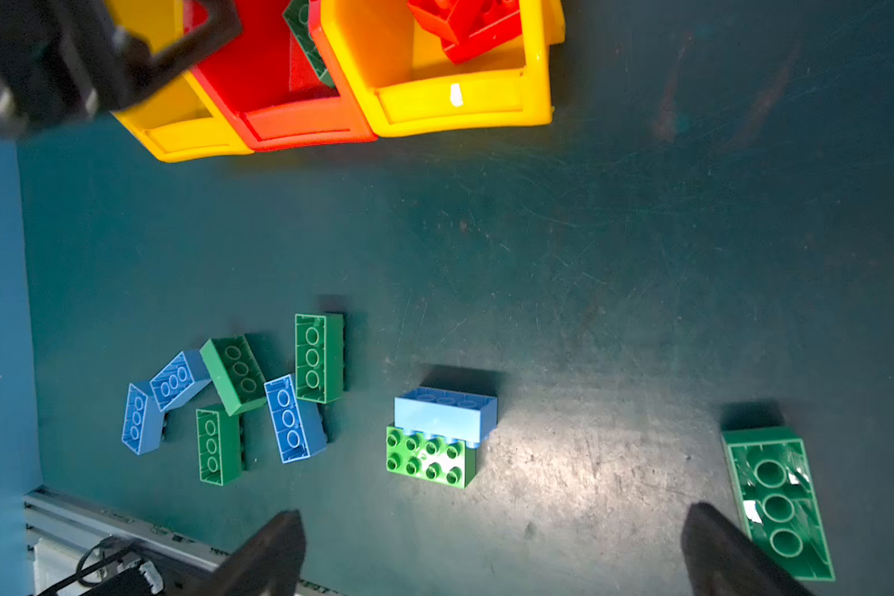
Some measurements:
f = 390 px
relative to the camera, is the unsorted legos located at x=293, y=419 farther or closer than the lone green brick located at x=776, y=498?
Farther
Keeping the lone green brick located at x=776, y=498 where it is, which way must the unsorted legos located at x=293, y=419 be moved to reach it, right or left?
Right
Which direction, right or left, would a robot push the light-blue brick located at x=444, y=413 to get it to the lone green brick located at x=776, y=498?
Right
